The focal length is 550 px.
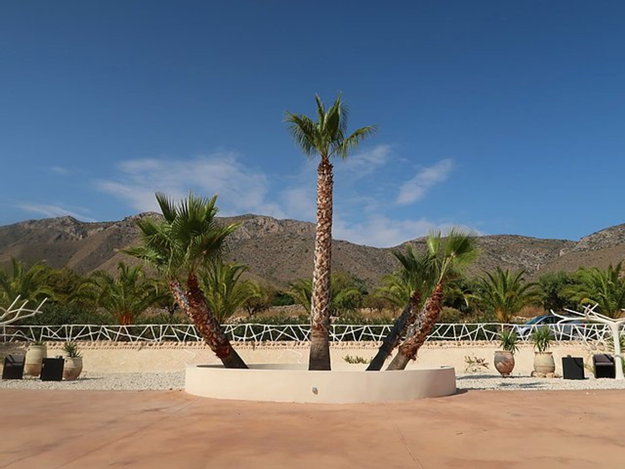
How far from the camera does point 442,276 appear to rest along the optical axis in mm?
13672

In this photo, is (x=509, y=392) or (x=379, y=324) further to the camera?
(x=379, y=324)

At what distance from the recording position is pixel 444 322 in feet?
93.4

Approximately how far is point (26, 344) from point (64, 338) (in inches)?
65.8

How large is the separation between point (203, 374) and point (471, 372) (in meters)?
12.4

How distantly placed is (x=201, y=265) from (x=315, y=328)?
3248mm

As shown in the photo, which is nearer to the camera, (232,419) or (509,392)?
(232,419)

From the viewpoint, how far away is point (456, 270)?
13812mm

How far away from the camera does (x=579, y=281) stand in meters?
41.2

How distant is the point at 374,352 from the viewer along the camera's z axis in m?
23.6

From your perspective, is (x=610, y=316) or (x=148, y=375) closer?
(x=148, y=375)

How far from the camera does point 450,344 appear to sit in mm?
24188

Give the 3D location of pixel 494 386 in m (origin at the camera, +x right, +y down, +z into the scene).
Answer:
(5.04, 4.20, 15.15)

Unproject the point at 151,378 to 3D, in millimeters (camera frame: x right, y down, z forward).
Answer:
(-5292, 4745, 18000)

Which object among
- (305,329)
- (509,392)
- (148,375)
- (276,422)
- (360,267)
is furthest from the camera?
(360,267)

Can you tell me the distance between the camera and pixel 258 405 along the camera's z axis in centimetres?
1083

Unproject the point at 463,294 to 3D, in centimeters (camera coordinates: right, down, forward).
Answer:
(756, 301, 2739)

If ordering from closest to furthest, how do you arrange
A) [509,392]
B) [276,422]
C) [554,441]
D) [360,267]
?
[554,441]
[276,422]
[509,392]
[360,267]

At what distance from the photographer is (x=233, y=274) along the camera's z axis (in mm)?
27547

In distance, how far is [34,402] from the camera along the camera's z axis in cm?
1120

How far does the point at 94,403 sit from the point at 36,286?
67.6 ft

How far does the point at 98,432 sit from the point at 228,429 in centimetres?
185

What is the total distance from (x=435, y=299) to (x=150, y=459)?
29.2 feet
